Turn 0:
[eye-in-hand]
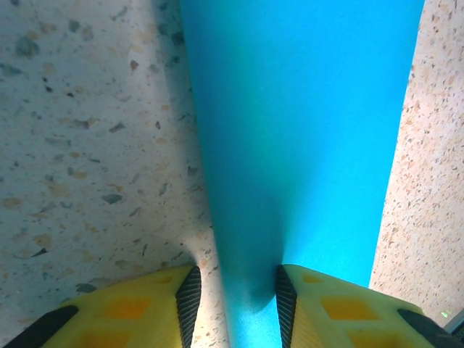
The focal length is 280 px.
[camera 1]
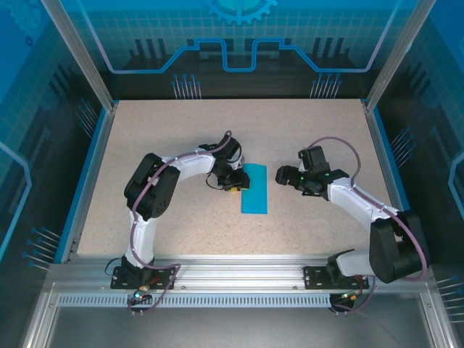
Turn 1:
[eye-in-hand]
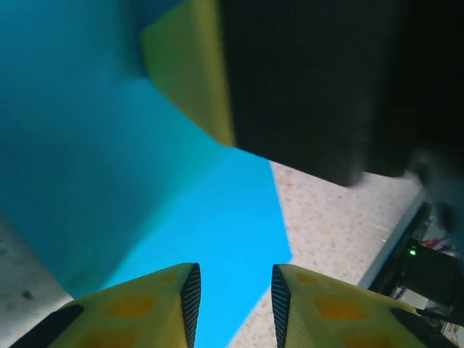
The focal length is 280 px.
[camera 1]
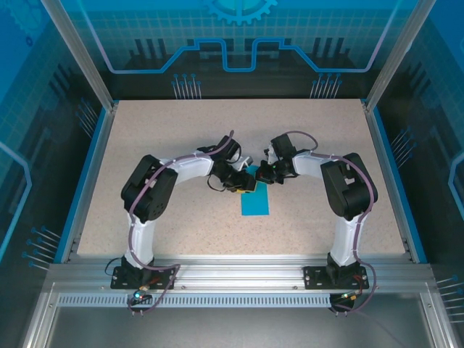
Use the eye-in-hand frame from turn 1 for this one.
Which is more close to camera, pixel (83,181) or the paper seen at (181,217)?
Pixel (83,181).
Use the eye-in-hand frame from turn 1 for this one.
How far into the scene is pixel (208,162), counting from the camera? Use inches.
4.5 in.
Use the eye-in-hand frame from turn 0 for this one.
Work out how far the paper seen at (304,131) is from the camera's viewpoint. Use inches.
3.6 in.
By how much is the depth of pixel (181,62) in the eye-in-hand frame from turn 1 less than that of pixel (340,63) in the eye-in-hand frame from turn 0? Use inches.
0.9 in.
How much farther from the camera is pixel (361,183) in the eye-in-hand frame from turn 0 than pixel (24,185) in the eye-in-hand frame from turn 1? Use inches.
1.8 in.
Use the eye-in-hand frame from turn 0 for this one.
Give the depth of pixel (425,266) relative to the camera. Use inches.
7.9 in.
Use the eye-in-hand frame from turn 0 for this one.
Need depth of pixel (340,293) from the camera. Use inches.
2.7 in.
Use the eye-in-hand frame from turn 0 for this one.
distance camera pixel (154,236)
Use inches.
3.1 in.
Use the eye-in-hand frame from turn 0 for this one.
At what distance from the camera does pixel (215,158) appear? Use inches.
3.0 in.
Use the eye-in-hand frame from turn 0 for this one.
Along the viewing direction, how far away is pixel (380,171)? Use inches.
4.9 in.
